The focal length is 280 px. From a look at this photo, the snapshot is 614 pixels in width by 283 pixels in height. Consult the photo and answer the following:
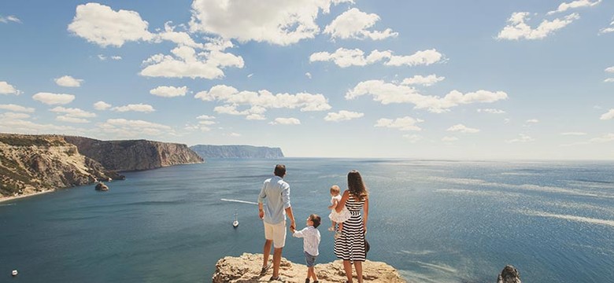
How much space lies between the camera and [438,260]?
31922 millimetres

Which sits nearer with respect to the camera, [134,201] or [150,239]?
[150,239]

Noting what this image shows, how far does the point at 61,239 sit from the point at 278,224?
50.1 m

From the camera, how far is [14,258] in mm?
34156

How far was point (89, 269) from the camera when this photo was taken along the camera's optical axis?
30.2 meters

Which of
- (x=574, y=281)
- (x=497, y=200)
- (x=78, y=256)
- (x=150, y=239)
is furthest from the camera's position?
(x=497, y=200)

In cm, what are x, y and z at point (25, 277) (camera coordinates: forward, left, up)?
(2834, 2834, -1375)

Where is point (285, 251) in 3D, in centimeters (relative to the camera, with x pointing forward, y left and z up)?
(3491, 268, -1371)

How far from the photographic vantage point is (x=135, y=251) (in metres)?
35.9

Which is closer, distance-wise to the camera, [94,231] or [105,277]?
[105,277]

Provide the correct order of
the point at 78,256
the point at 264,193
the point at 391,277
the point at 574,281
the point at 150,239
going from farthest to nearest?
1. the point at 150,239
2. the point at 78,256
3. the point at 574,281
4. the point at 391,277
5. the point at 264,193

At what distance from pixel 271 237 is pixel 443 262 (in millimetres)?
29678

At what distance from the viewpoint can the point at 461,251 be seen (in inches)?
1364

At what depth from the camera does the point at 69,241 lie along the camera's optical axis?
40.5 meters

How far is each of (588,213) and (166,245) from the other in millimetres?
76445

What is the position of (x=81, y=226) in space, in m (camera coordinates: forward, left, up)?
(49.88, 39.96, -14.99)

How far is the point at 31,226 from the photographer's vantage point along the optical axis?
49.8m

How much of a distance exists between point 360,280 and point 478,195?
278 feet

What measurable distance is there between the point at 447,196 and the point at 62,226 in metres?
84.9

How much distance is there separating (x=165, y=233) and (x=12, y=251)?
17743 millimetres

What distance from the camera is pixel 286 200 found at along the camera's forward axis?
8523 millimetres

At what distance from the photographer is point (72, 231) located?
46219 mm
